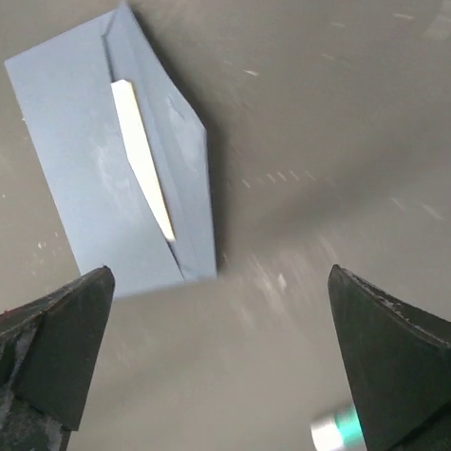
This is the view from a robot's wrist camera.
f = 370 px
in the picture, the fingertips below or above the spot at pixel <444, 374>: Above.
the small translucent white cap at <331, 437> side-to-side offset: 3.4 in right.
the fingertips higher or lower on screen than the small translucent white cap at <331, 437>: Higher.
